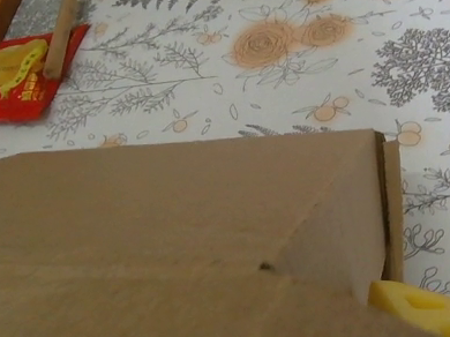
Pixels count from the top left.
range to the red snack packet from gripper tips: 302 mm
